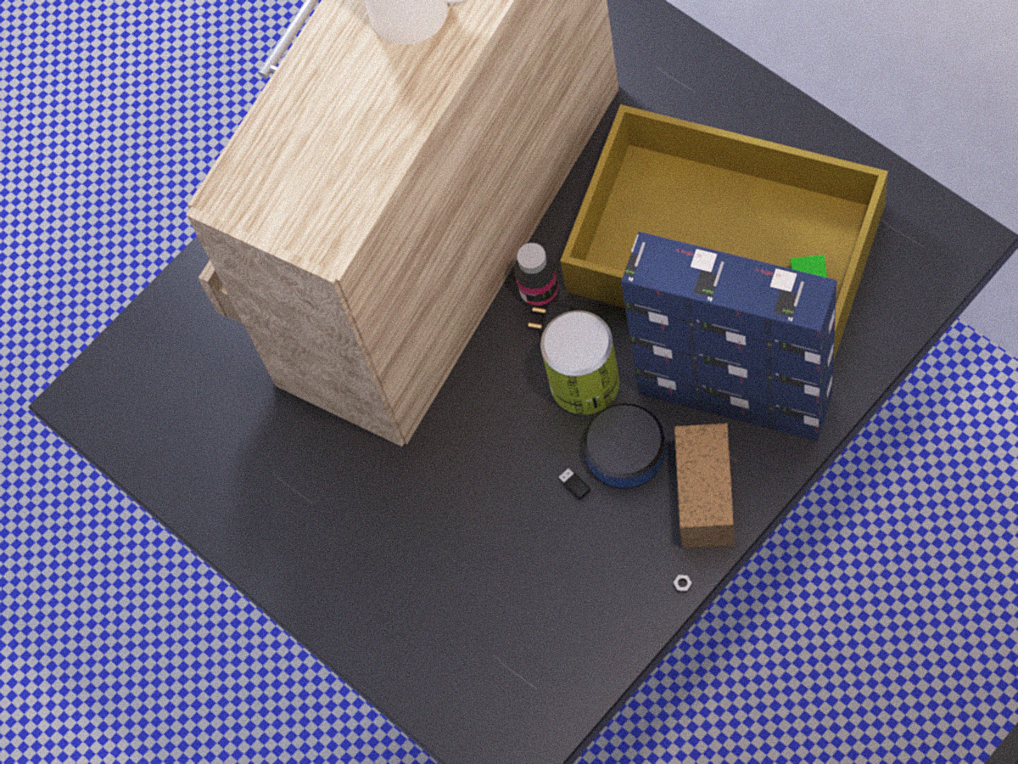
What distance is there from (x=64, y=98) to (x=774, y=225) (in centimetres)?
148.8

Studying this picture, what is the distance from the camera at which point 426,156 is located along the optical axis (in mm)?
2103

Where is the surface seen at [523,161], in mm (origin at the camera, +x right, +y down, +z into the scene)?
(16, -232, 2355)

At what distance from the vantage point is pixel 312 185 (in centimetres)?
208.1

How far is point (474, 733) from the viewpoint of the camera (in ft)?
7.405

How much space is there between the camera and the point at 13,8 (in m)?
3.604

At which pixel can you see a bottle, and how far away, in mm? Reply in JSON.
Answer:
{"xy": [535, 277], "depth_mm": 2377}

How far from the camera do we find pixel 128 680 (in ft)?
10.223

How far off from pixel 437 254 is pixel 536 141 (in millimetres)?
206

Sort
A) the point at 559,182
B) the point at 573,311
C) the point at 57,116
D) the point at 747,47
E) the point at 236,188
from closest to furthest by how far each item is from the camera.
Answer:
1. the point at 236,188
2. the point at 573,311
3. the point at 559,182
4. the point at 747,47
5. the point at 57,116

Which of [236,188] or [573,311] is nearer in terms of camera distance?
[236,188]

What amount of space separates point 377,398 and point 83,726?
40.81 inches

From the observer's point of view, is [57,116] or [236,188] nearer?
[236,188]

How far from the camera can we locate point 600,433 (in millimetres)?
2336

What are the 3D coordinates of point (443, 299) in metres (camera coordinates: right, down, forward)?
(-0.068, -0.085, 2.308)

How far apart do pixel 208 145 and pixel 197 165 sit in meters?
0.038

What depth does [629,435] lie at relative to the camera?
233.1 centimetres

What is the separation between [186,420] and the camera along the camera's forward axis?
7.994 ft

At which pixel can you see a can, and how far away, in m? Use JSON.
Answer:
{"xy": [624, 445], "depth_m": 2.327}
